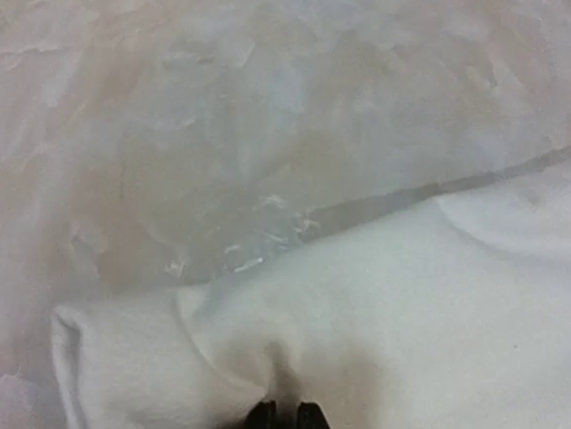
the spot at <104, 252> range from camera	4.8 in
spatial distance the spot at <104, 252> to the spot at <350, 9>	4.7 in
estimated depth of the spot at <151, 55>	5.6 in
the spot at <563, 21> depth from viewpoint	6.1 in
